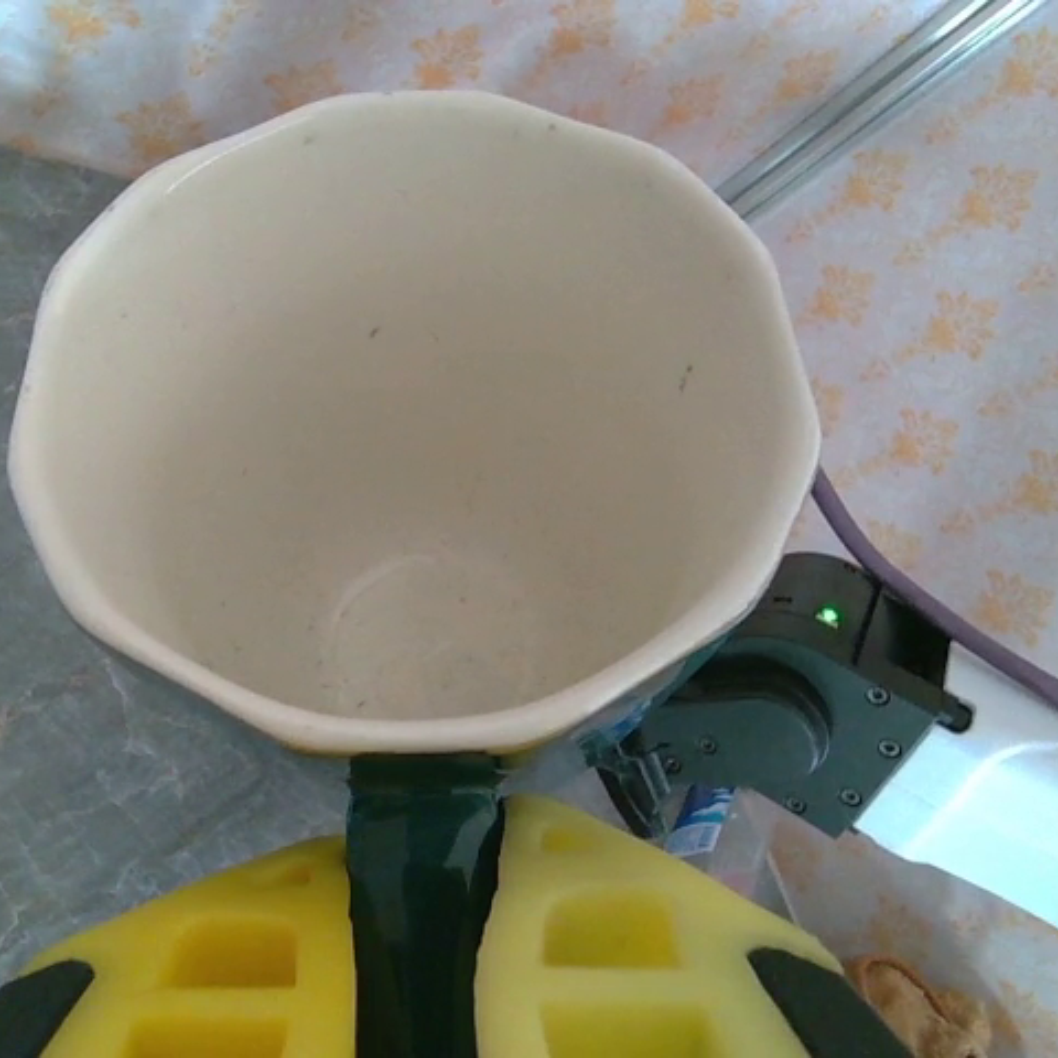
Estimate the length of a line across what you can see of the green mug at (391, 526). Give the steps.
Physical size ≈ 7.5 cm
Opposite edges: (41, 307), (653, 691)
Size in the image = √((653 - 41)² + (691 - 307)²) = 722 px
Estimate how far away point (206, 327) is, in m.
0.12
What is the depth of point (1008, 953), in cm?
64.4
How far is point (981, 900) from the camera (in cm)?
65.7
